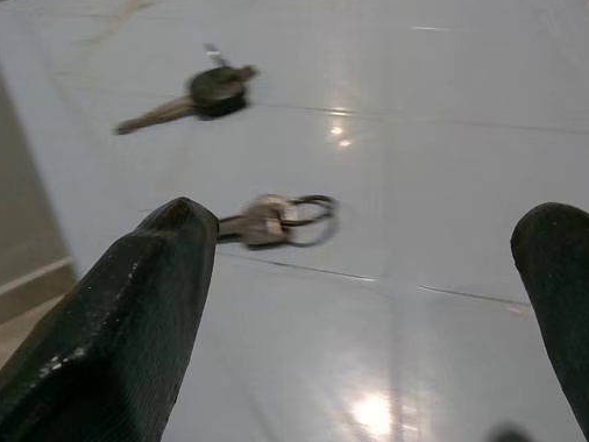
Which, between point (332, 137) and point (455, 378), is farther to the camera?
point (332, 137)

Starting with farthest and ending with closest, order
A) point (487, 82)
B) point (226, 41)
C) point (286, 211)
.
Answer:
point (226, 41) → point (487, 82) → point (286, 211)

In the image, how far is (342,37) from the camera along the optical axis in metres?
0.323

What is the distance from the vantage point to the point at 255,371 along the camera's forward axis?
15.9 cm

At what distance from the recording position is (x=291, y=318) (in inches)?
6.76

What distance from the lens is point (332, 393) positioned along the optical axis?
0.151 m

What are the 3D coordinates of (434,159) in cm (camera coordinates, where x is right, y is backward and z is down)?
(6.8, -22.4, -3.0)

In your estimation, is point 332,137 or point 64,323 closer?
point 64,323

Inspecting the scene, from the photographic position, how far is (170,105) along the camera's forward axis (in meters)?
0.274

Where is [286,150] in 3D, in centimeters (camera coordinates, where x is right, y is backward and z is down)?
(-0.4, -24.0, -3.6)

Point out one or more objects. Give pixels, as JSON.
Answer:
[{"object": "ring", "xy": [304, 222]}]

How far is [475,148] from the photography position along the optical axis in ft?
0.743

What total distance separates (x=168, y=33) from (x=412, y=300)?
289mm

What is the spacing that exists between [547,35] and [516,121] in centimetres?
10.9

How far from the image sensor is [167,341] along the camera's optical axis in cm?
7.7

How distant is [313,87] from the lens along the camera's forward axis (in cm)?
27.9

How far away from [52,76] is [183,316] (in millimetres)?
303

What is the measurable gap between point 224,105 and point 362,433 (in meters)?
0.189
